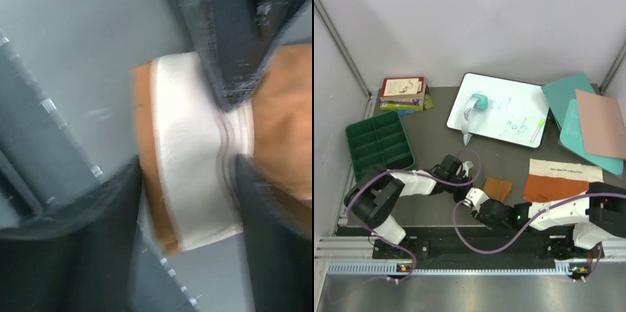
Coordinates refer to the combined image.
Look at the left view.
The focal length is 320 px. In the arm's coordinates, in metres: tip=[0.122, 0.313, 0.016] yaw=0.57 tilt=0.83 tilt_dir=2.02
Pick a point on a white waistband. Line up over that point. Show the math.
White waistband: at (193, 165)
Going straight down, the gripper lands at: (189, 162)
Gap right in the image ≈ 0.000 m
Gap up in the image ≈ 0.001 m
Image right, in the arm's axes = (cos(yaw), sin(yaw)) = (cos(0.57), sin(0.57)) = (0.842, 0.540)
Image up, in the arm's axes = (-sin(yaw), cos(yaw)) = (-0.540, 0.842)
Move = gap right × image right + gap up × image up = 0.000 × (0.842, 0.540) + 0.001 × (-0.540, 0.842) = (-0.001, 0.001) m
New position = tip + move = (0.122, 0.313) + (-0.001, 0.001) = (0.121, 0.314) m
Distance to move = √((-0.001)² + 0.001²) = 0.001 m
Lined up before moving (within 0.02 m)? 0.001 < 0.02, so yes
